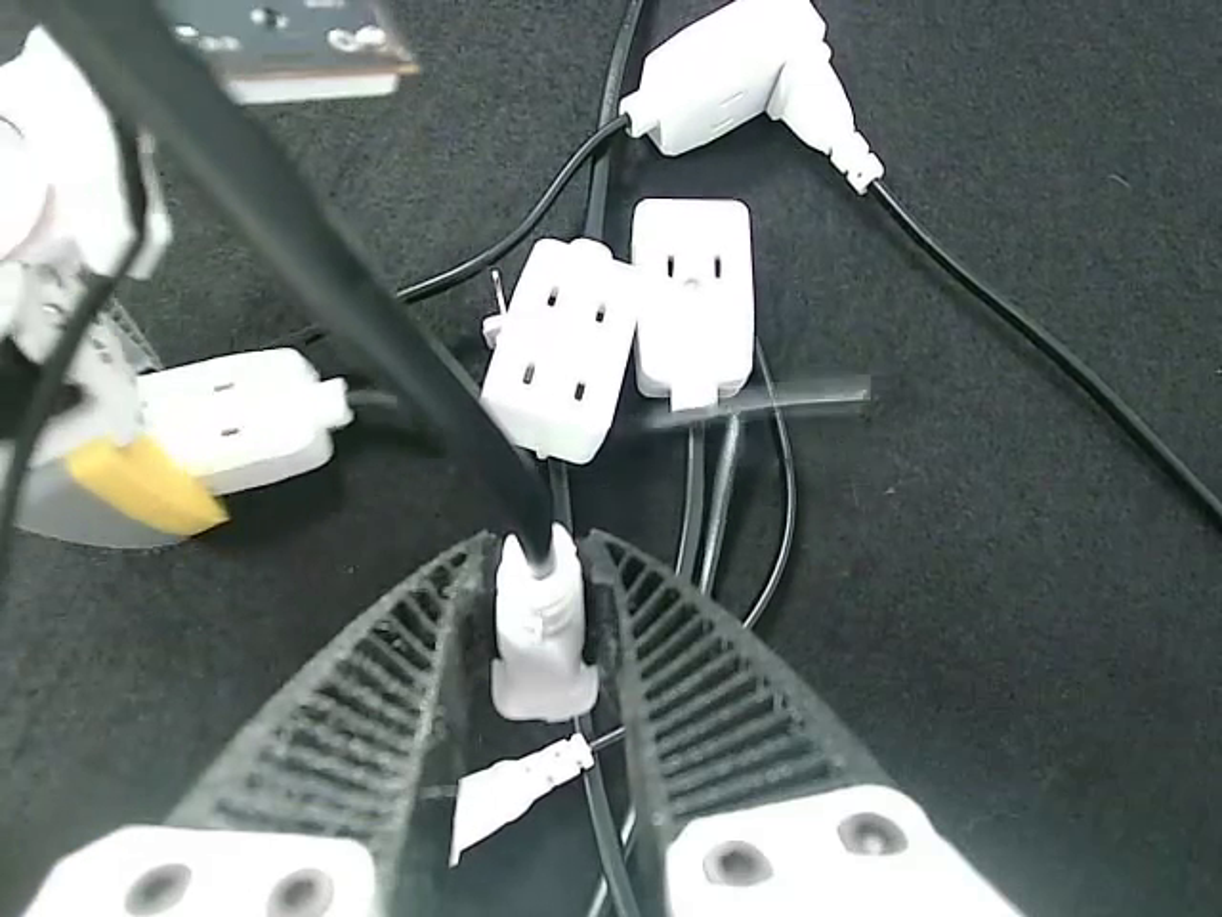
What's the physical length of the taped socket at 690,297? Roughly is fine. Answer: roughly 5 centimeters
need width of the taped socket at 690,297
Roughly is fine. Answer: roughly 3 centimeters
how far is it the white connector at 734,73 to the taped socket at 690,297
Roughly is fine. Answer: roughly 7 centimeters
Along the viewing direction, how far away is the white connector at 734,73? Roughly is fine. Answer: roughly 23 centimeters
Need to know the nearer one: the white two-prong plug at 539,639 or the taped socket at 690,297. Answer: the white two-prong plug
